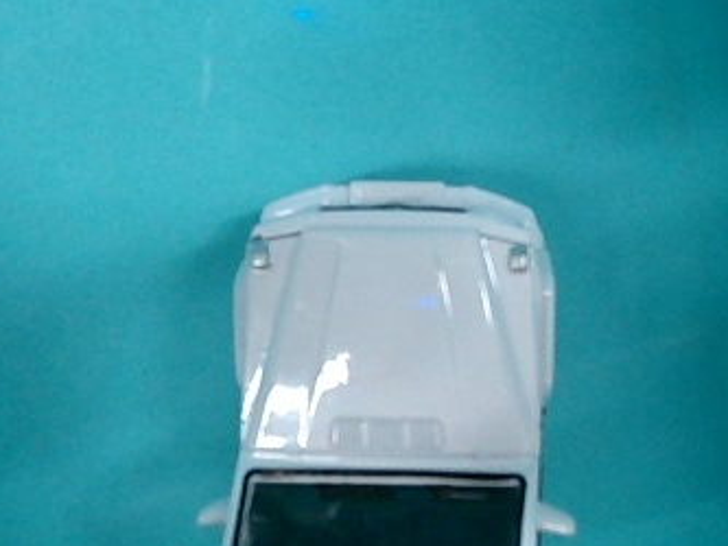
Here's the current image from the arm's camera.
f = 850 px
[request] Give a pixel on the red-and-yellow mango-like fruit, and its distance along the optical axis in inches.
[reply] no red-and-yellow mango-like fruit in view
[request] What distance is the white jeep toy near 390,402 from the camera at?
[reply] 5 inches
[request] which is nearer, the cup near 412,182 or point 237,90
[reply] no cup in view
[request] What's the camera's distance to point 276,125?
[reply] 6 inches
[request] I need to know which is nearer the camera, point 302,88 or point 355,453.
[reply] point 355,453
